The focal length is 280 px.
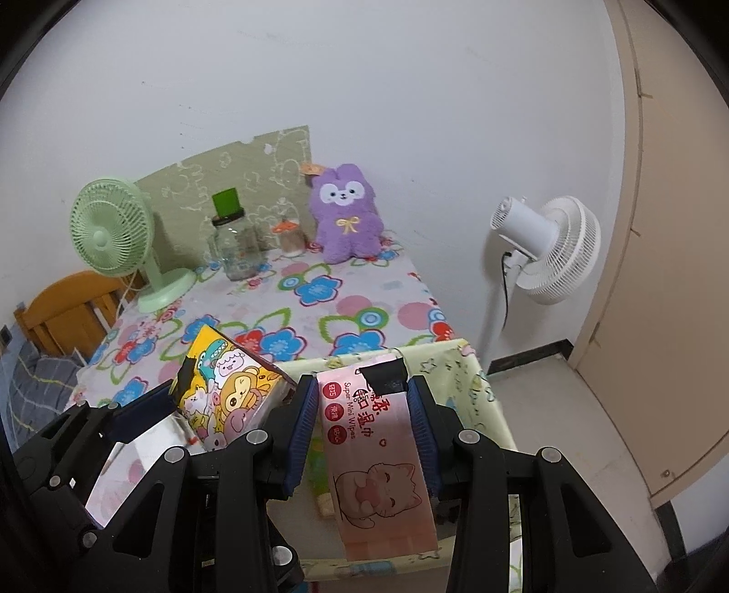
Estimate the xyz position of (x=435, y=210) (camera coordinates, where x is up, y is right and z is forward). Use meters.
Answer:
(0.260, 0.187, 0.669)

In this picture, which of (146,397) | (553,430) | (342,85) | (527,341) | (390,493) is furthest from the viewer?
(527,341)

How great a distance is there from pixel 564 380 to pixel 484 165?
1.039 meters

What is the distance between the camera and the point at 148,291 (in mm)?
539

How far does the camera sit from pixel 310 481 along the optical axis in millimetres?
192

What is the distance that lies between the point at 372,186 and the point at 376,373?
1.931 feet

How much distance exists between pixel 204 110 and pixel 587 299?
57.28 inches

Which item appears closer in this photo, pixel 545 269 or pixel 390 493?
pixel 390 493

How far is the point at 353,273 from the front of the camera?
1.688 ft

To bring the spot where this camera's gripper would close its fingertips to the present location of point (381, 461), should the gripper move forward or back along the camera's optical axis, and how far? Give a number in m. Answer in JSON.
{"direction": "back", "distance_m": 0.028}

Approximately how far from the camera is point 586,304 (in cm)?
93.0

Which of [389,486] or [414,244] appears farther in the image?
[414,244]

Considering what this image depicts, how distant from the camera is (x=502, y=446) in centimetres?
14.0

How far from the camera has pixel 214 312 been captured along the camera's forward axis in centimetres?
46.5

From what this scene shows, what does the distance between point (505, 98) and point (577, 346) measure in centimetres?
109.1

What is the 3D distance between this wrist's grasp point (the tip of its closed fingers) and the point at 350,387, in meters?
0.010

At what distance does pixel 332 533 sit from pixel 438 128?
2.435 ft

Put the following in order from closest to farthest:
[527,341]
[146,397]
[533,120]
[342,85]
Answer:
[146,397] → [342,85] → [533,120] → [527,341]

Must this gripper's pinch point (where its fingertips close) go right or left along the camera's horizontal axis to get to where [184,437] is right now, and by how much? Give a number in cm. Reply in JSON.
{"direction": "left", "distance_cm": 20.4}

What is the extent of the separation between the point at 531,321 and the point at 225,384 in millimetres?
1151

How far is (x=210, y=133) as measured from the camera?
18.58 inches

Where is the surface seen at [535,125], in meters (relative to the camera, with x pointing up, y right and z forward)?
(0.515, 0.476, 0.532)

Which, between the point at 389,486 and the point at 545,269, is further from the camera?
the point at 545,269

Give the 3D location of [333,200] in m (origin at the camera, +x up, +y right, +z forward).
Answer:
(0.224, -0.058, 0.527)

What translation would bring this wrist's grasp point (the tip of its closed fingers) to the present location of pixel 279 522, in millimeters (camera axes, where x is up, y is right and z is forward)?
(-141, -71, 53)

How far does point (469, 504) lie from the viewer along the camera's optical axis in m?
0.051

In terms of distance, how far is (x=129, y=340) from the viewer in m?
0.428
